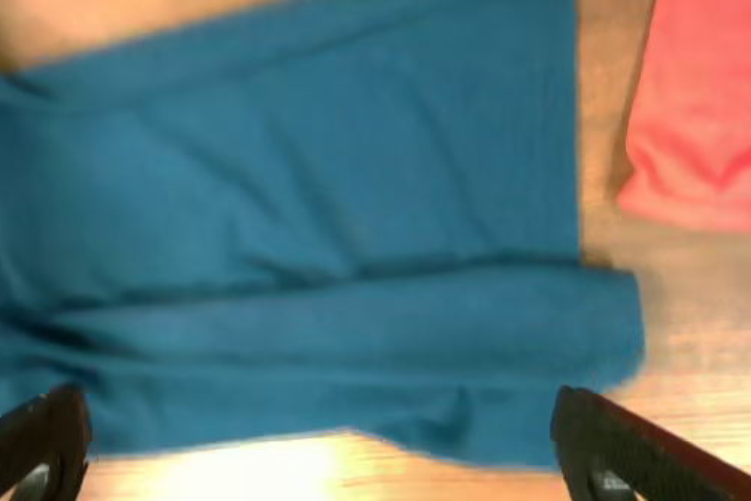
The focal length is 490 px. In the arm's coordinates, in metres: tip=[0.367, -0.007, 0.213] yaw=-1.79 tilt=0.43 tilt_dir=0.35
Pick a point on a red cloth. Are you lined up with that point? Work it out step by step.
Red cloth: pixel (732, 99)
Where the gripper would land: (416, 263)
Offset right in the picture ≈ 0.166 m
Offset up in the picture ≈ 0.096 m
Picture right, in the arm's axes = (cos(yaw), sin(yaw)) = (cos(-1.79), sin(-1.79)) = (-0.217, -0.976)
Picture up, in the arm's axes = (-sin(yaw), cos(yaw)) = (0.976, -0.217)
Move = offset right · picture right + offset up · picture up = 0.166 · (-0.217, -0.976) + 0.096 · (0.976, -0.217) = (0.058, -0.183) m
Goal = tip + move = (0.367, -0.007) + (0.058, -0.183) = (0.425, -0.190) m
Length of the move = √(0.058² + (-0.183)²) = 0.192 m
Lined up (within 0.02 m)? 0.192 ≥ 0.02, so no
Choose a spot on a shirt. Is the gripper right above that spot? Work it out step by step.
Shirt: pixel (276, 219)
Where the gripper would land: (416, 263)
Offset right in the picture ≈ -0.096 m
Offset up in the picture ≈ 0.026 m
Picture right, in the arm's axes = (cos(yaw), sin(yaw)) = (cos(-1.79), sin(-1.79)) = (-0.217, -0.976)
Picture up, in the arm's axes = (-sin(yaw), cos(yaw)) = (0.976, -0.217)
Move = offset right · picture right + offset up · picture up = -0.096 · (-0.217, -0.976) + 0.026 · (0.976, -0.217) = (0.046, 0.088) m
Goal = tip + move = (0.367, -0.007) + (0.046, 0.088) = (0.413, 0.081) m
Length of the move = √(0.046² + 0.088²) = 0.099 m
Lined up (within 0.02 m)? 0.099 ≥ 0.02, so no
